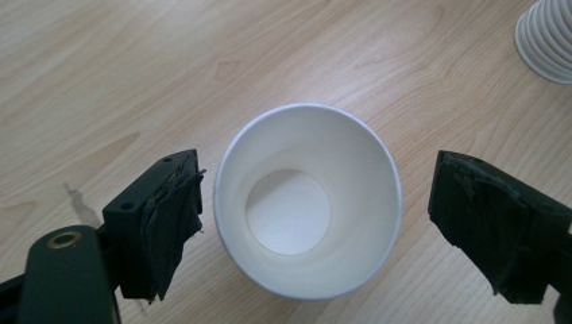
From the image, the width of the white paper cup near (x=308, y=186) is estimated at 3 inches.
